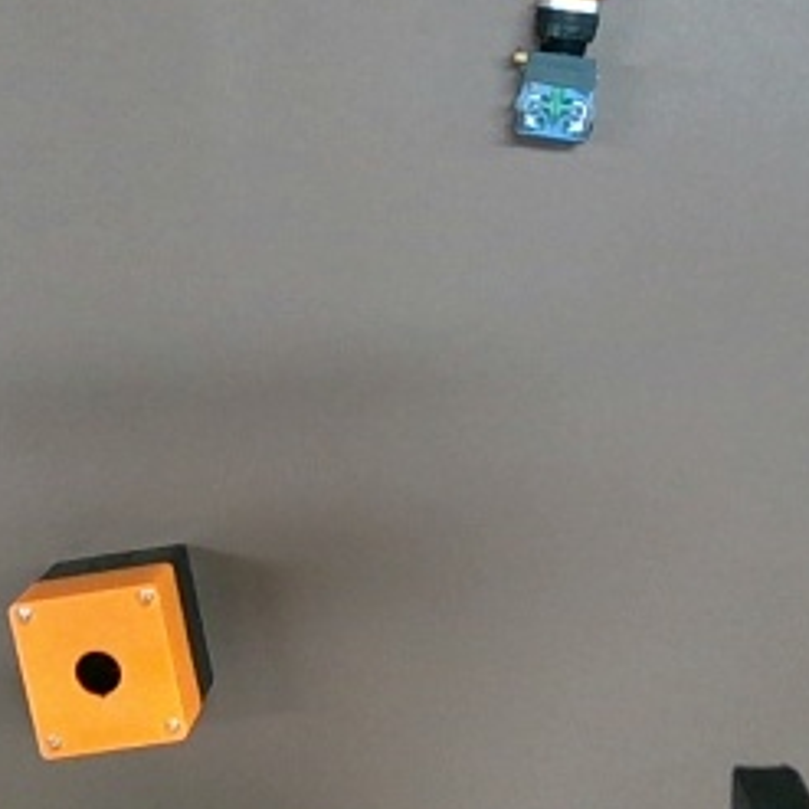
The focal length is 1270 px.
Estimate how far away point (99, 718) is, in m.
0.592
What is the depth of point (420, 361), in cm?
62.8
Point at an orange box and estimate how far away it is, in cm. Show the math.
Pixel: (112, 653)
Edges: (19, 671), (200, 637)
Span in the image = sqrt((200 - 19)**2 + (671 - 637)**2) = 184 px
Actual span ~ 8.4 cm
Depth = focal length * actual span / span in the image = 1270 * 8.4 / 184 = 58.0 cm
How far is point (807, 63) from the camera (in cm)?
60.2
